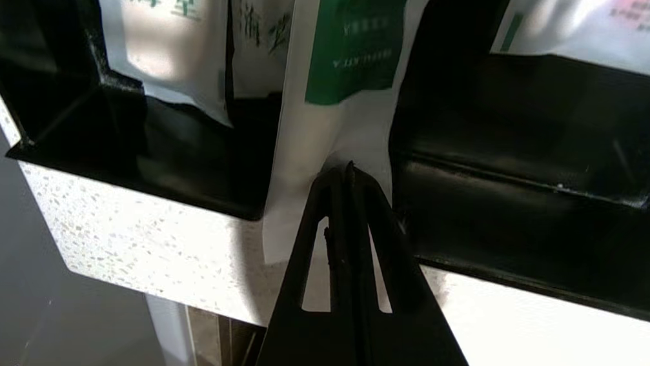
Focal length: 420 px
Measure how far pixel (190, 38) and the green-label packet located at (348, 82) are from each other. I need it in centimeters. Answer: Approximately 4.6 centimeters.
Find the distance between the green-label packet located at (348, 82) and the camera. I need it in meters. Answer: The green-label packet located at (348, 82) sits about 0.105 meters away.
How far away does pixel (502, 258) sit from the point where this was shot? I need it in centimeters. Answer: The depth is 12.2 centimeters.
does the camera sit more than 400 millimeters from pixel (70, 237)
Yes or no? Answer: no
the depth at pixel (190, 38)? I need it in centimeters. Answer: Estimated at 11.5 centimeters.
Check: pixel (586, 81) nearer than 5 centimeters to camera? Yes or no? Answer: no
